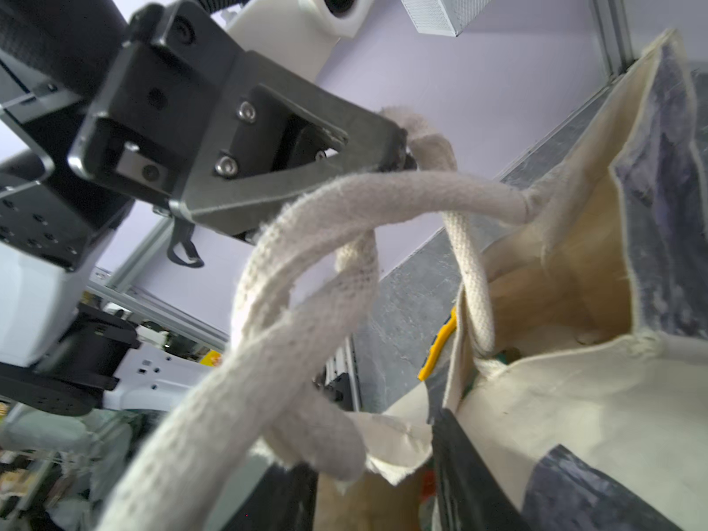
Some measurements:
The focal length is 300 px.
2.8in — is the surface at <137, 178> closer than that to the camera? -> No.
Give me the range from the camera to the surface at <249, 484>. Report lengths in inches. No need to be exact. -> 3in or so.
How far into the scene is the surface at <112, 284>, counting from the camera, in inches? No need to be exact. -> It's about 26in away.
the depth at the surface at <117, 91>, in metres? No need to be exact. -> The surface at <117, 91> sits about 0.10m away.
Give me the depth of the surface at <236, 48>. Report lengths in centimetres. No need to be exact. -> I'd estimate 12cm.
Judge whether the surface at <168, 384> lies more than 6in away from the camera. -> Yes.
